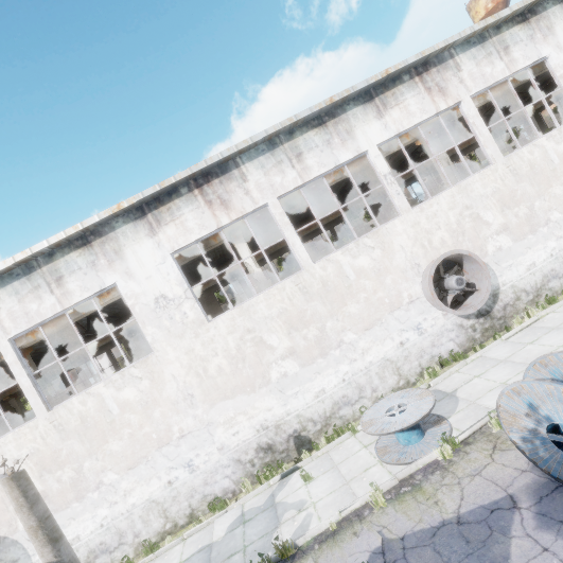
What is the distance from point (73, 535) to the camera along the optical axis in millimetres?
9917

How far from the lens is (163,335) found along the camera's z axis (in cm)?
1090

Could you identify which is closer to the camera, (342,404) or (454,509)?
(454,509)

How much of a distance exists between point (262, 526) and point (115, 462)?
17.0ft

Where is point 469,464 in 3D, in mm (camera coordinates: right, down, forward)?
(3929, 3866, 7095)

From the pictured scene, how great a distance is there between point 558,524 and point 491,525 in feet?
3.02

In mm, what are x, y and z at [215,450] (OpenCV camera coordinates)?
(-2169, 5523, 10728)

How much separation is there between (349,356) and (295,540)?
575 centimetres

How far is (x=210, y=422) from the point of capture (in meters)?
10.8

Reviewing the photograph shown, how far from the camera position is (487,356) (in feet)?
36.7

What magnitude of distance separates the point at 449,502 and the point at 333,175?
12.6 metres

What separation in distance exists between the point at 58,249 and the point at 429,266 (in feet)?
40.8

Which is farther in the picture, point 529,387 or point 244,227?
point 244,227

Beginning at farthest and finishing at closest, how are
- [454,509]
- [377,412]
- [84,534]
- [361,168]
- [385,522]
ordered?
[361,168] > [84,534] > [377,412] > [385,522] > [454,509]

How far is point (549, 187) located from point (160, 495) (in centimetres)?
1748

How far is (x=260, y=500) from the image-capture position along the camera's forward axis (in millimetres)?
9693

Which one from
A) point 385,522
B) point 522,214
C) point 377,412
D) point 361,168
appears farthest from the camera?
point 361,168

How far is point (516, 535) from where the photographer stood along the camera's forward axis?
5214mm

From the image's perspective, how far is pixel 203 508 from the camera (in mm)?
10484

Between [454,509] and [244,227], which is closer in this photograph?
[454,509]

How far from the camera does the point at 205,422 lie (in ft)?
35.4

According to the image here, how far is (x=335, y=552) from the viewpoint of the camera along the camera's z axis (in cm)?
656

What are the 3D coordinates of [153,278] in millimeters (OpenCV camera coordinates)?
(-4256, -91, 11051)
